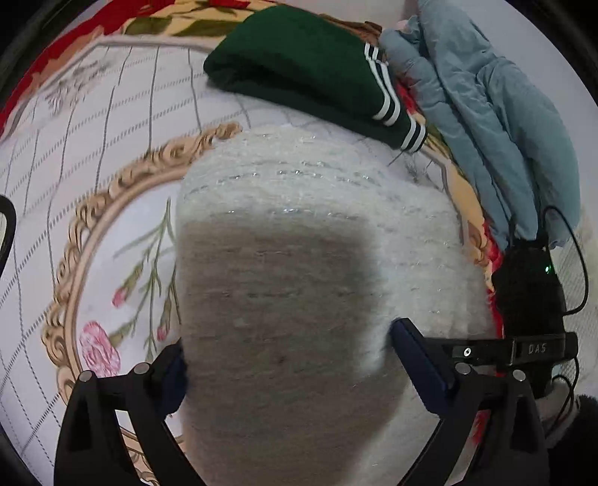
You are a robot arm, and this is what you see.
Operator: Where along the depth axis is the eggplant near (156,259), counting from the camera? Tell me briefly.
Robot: I can't tell, because I don't see any eggplant.
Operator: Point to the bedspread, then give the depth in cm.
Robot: (112,157), 14.8 cm
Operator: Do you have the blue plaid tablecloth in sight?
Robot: no
